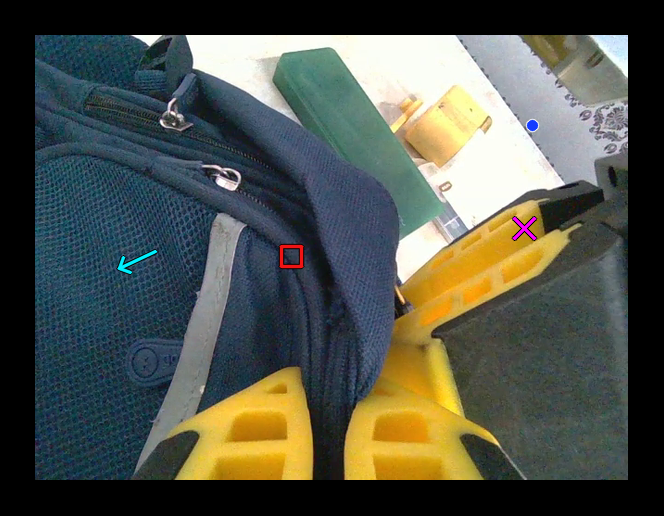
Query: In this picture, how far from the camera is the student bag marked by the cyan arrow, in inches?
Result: roughly 4.8 inches
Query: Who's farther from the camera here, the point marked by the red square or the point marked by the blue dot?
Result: the point marked by the blue dot
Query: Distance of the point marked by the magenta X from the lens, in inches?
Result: roughly 4.4 inches
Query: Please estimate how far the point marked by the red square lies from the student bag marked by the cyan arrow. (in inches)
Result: roughly 2.5 inches
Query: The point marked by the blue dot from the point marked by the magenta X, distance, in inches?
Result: roughly 22.4 inches
